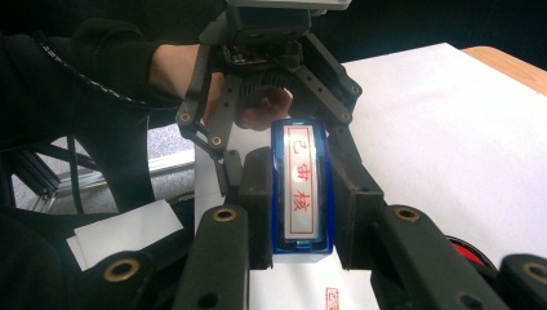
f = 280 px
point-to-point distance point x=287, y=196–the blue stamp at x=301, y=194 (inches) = 0.2
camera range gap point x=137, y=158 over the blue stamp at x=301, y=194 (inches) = 13.6
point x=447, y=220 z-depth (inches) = 10.7
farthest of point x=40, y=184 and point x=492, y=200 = point x=40, y=184
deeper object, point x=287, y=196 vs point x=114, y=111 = point x=114, y=111
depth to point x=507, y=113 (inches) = 14.8
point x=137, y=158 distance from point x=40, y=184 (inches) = 50.0
